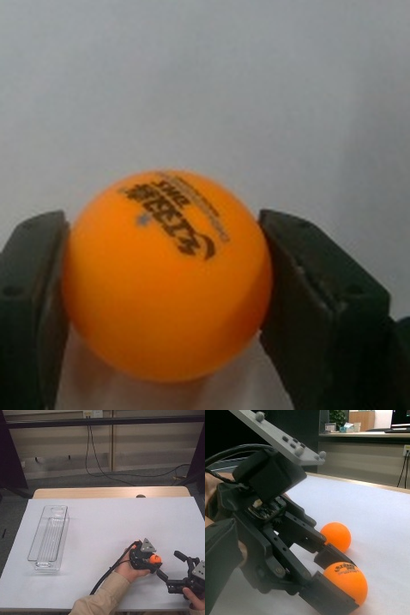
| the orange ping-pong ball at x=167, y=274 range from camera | 2.7 inches |
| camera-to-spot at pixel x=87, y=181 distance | 5.4 inches |
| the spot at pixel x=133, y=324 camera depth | 2.8 inches |
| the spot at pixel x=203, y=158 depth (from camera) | 6.0 inches |
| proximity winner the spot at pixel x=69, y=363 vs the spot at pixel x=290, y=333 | the spot at pixel x=290, y=333 |
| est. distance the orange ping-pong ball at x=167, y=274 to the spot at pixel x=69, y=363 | 2.0 inches |
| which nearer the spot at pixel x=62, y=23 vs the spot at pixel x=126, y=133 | the spot at pixel x=126, y=133 |
